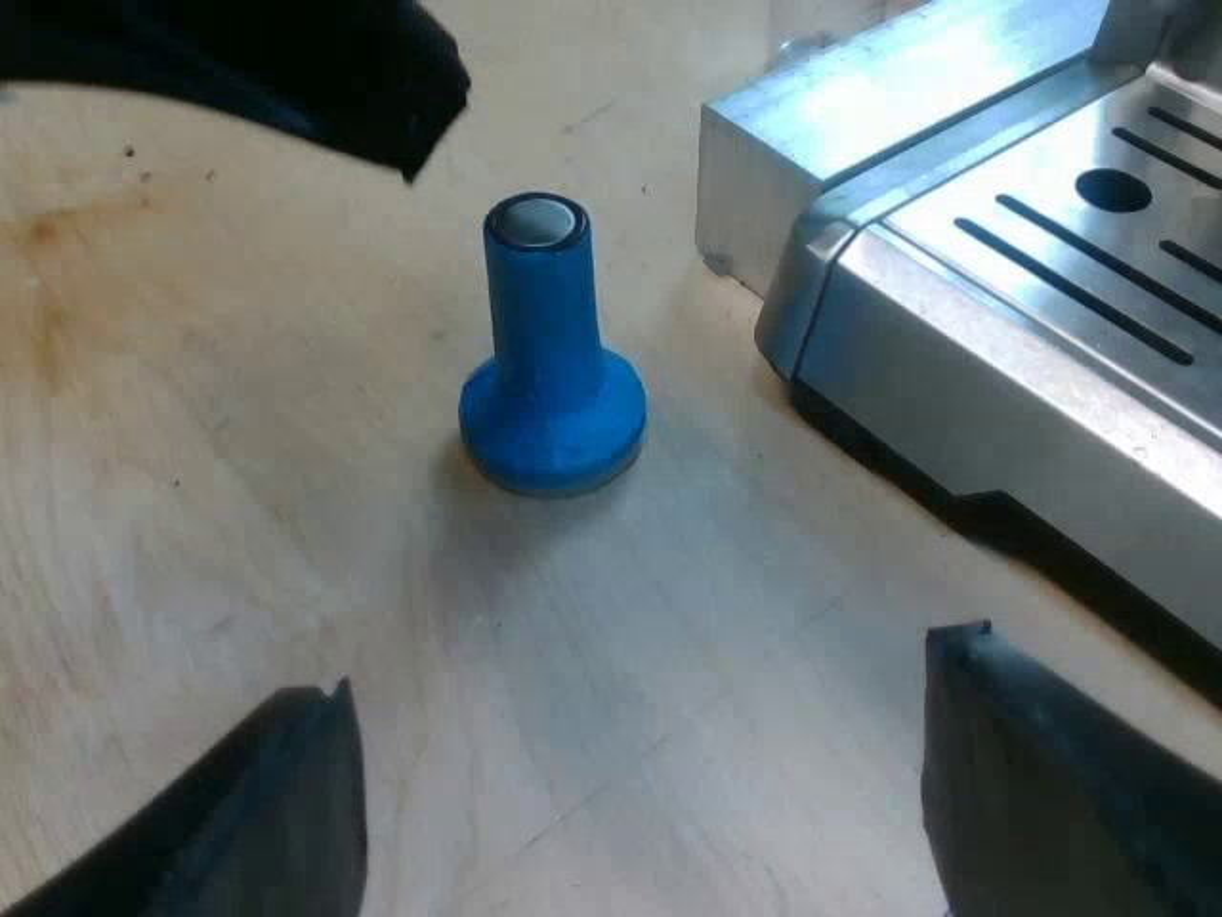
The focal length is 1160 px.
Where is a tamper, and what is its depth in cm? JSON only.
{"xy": [550, 354], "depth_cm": 28.5}
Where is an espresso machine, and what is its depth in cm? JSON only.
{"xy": [1032, 287], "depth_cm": 27.2}
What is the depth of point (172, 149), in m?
0.419
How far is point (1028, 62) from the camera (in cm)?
35.1
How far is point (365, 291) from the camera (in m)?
0.365
